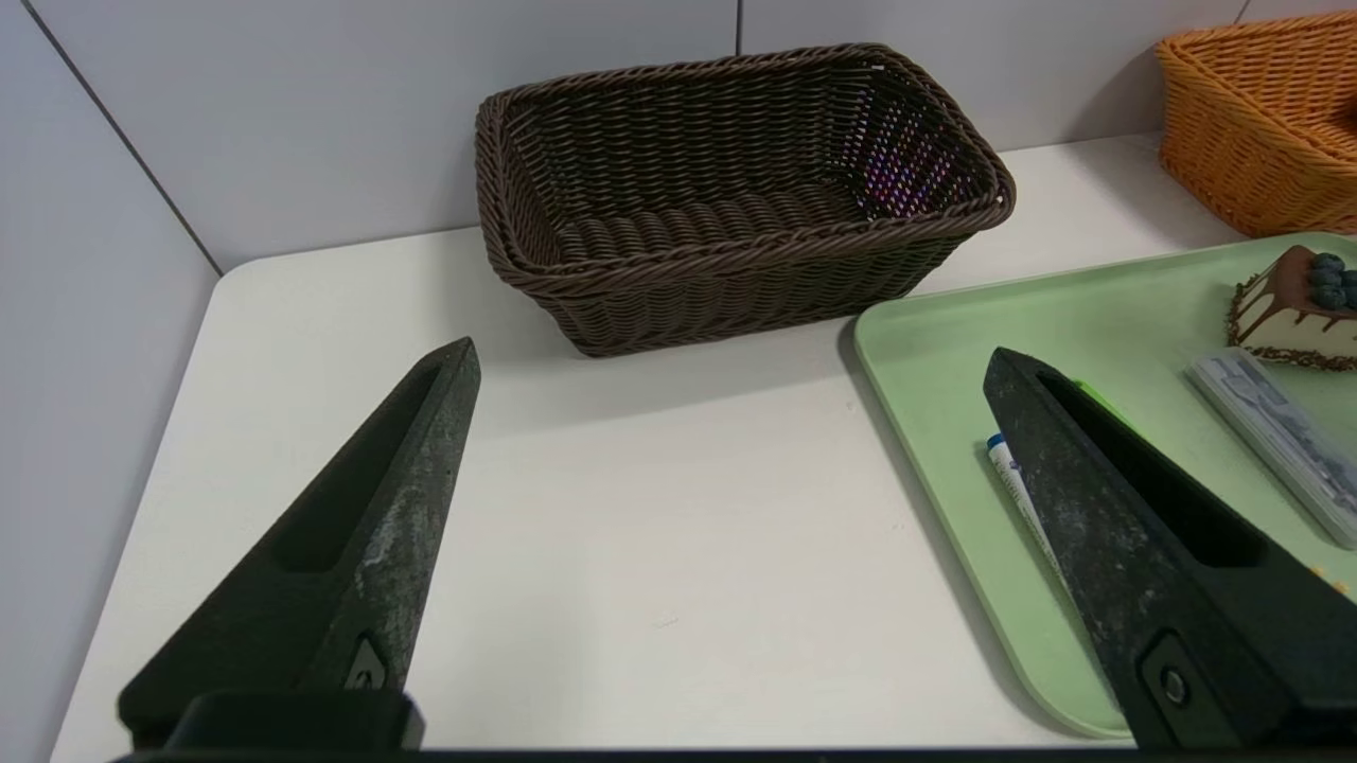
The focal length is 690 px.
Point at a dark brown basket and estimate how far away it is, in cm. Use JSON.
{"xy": [727, 197], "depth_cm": 52.7}
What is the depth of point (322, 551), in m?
0.076
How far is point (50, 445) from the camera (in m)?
0.334
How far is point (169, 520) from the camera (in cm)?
37.4
